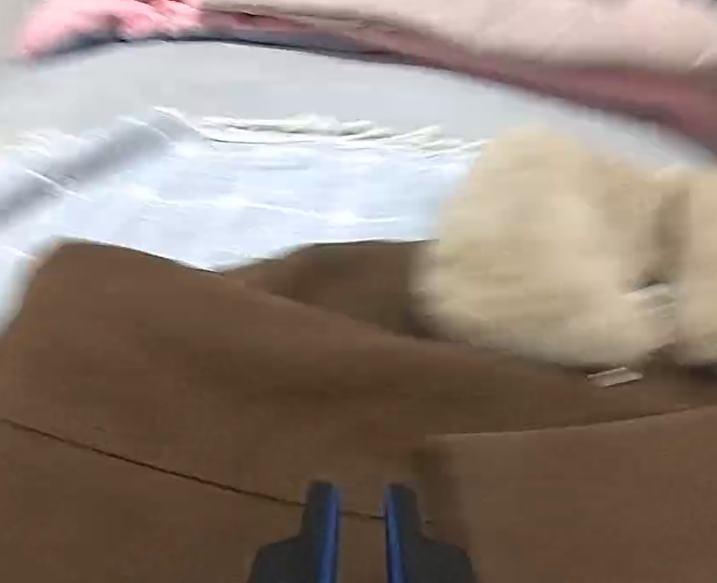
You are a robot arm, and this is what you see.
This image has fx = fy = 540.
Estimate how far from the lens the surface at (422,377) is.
19.3 cm

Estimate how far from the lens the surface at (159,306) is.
18.3 cm

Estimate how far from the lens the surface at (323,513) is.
10.1 cm

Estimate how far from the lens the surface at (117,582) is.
12.6 cm

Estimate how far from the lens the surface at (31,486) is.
13.6 cm

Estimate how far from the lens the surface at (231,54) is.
59.4 cm

